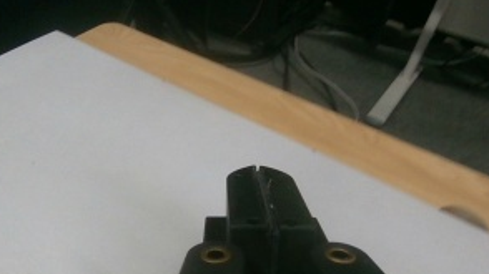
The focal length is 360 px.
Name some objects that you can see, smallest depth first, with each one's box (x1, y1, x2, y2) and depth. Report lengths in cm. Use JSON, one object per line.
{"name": "black cable", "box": [422, 45, 482, 68], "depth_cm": 169.2}
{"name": "black cable", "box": [281, 45, 291, 93], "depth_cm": 176.8}

